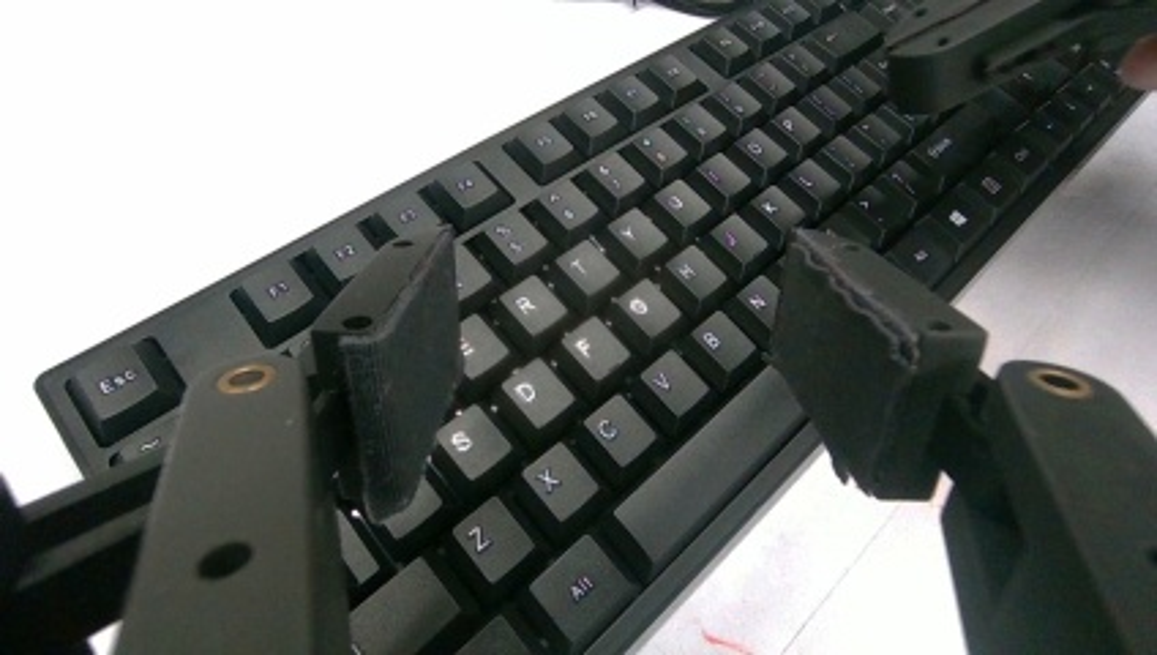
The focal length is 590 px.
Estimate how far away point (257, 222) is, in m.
0.176
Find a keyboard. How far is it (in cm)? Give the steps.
Position in the image: (623, 208)
Endpoints: (522, 122), (738, 530)
Span in pixels = sqrt((738 - 522)^2 + (530 - 122)^2) = 462 px
True span: about 12.9 cm
Distance from the camera = focal length * true span / span in pixels = 590 * 12.9 / 462 = 16.5 cm
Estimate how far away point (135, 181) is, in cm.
17.7
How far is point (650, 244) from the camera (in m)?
0.165
